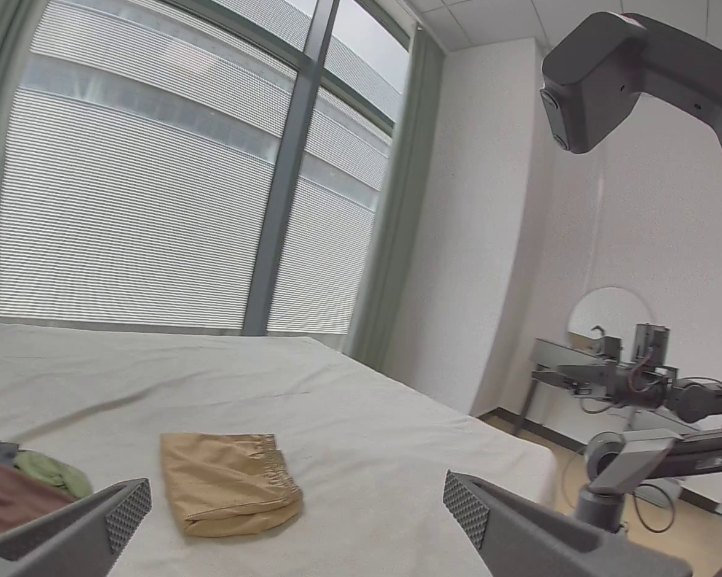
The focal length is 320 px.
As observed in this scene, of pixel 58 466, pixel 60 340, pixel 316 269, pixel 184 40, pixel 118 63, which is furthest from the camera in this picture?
pixel 316 269

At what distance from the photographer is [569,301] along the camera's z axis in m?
2.462

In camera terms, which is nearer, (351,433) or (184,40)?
(351,433)

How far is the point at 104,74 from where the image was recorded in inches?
36.96

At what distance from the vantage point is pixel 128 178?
1131 millimetres

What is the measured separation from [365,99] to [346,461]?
7.501ft

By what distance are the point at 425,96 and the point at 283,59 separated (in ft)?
3.955

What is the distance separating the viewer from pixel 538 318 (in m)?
2.567

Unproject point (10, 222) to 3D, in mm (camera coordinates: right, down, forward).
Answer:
(-1311, -308, 756)

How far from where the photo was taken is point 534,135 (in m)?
2.136

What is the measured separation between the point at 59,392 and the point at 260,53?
6.181 feet

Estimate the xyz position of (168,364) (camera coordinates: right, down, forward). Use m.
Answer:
(-0.652, 0.257, 0.938)

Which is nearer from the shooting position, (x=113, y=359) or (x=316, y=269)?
(x=113, y=359)

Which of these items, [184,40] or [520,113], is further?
[520,113]

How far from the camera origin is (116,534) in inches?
2.01

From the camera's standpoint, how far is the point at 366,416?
998mm

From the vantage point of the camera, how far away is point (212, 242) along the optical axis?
5.024 ft

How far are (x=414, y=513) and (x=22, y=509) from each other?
2.253ft

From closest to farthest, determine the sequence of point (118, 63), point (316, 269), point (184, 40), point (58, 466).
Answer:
point (58, 466) < point (118, 63) < point (184, 40) < point (316, 269)

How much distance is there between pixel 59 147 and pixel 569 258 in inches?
131.33

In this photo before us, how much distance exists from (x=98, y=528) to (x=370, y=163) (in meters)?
2.368

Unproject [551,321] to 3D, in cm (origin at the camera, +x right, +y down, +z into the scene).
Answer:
(158.6, 24.2, 251.3)

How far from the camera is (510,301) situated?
2222mm
